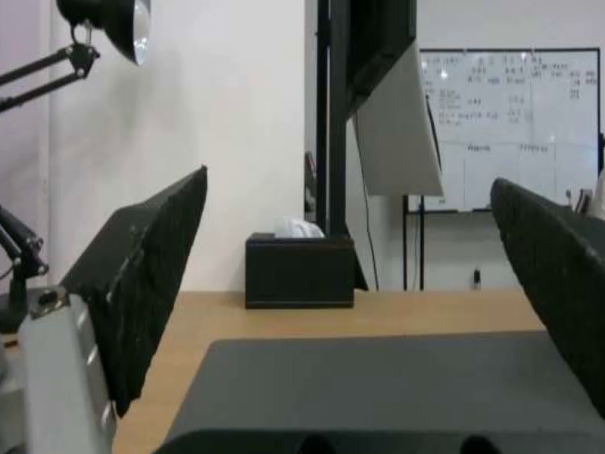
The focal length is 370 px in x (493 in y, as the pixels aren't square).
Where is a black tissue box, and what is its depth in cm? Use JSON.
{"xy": [293, 273], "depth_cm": 66.7}
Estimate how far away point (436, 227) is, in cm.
300.7
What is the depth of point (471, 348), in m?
0.498
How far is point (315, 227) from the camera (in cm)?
73.3
